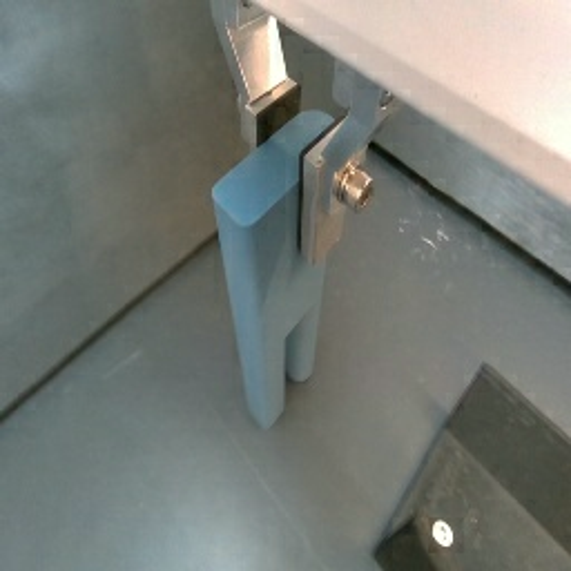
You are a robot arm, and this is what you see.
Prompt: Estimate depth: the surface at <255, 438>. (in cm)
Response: 22.9 cm

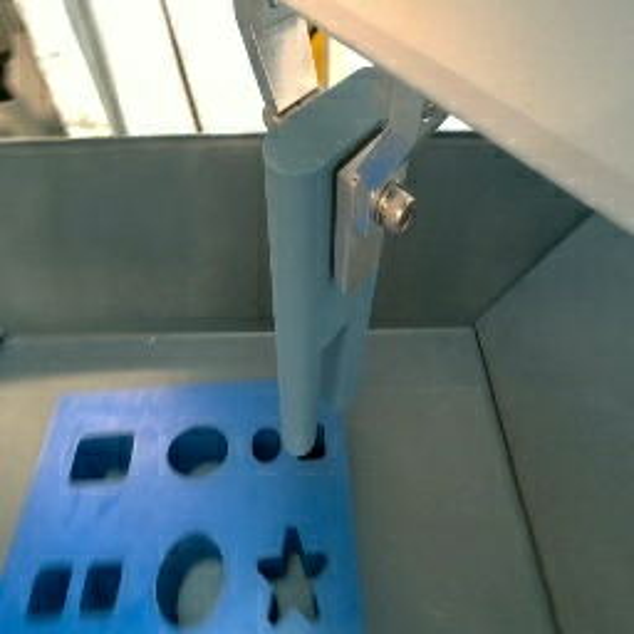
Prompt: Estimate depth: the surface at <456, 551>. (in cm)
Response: 29.8 cm

